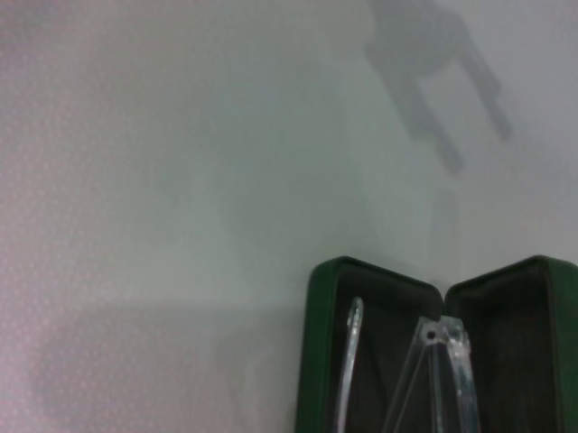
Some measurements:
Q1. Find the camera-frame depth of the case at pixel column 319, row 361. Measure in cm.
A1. About 21 cm.

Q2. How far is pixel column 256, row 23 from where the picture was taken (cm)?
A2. The camera is 26 cm from pixel column 256, row 23.

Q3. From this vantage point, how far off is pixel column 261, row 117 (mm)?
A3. I'd estimate 246 mm.

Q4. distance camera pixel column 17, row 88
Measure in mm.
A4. 190 mm.

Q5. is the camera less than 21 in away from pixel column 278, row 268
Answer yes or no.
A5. Yes.

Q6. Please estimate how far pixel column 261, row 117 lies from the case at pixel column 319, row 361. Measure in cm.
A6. Just about 11 cm.

